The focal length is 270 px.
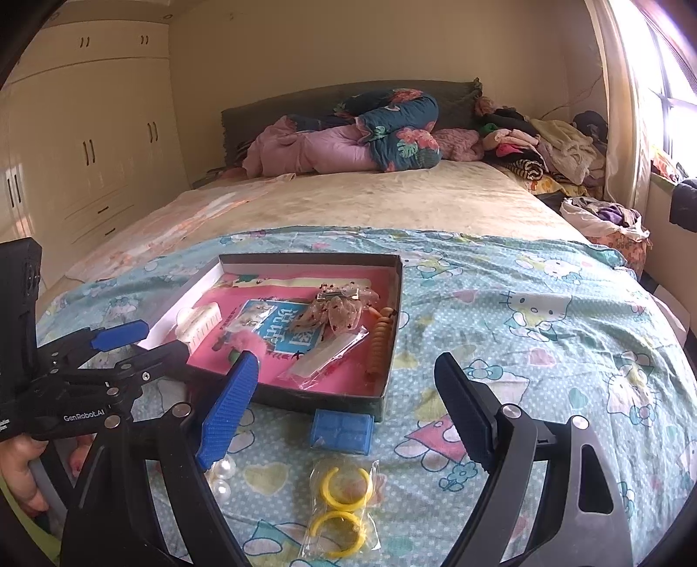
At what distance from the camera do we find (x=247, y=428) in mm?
194

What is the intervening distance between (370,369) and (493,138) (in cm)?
160.8

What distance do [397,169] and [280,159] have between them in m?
0.627

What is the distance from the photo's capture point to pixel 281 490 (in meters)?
0.152

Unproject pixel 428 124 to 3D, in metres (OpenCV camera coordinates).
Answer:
(0.428, -0.833, 1.158)

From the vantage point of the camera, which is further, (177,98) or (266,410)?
(177,98)

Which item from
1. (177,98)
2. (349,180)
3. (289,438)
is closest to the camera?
(289,438)

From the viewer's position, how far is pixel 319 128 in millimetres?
1644

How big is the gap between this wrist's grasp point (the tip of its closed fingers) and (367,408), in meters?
0.075

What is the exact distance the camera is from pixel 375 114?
3.609 feet

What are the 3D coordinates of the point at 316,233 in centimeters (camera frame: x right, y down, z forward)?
(-6.0, -10.8, 54.1)

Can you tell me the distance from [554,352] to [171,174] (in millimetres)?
3130

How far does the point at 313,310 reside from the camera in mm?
286

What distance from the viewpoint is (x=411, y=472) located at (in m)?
0.154

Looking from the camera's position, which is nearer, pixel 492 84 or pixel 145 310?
pixel 145 310

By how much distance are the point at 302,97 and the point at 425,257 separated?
200.4 centimetres

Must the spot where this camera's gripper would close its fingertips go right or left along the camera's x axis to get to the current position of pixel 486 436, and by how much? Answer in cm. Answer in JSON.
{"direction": "right", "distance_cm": 4.2}

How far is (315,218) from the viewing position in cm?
61.6

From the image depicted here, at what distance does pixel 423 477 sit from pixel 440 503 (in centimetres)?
2.6

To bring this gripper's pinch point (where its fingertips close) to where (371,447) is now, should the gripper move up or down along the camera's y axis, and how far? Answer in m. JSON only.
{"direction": "down", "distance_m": 0.085}

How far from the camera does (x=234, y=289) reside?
1.269ft

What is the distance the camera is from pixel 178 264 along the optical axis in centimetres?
49.5

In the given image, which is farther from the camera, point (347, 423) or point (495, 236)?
point (495, 236)

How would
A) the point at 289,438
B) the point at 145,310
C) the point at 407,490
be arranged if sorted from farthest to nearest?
the point at 145,310, the point at 289,438, the point at 407,490

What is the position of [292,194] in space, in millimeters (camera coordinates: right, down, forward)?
(-187, -320, 891)

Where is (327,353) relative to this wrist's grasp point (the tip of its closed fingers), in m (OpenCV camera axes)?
(-0.017, 0.024, 0.107)

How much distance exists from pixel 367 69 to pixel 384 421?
2333 mm
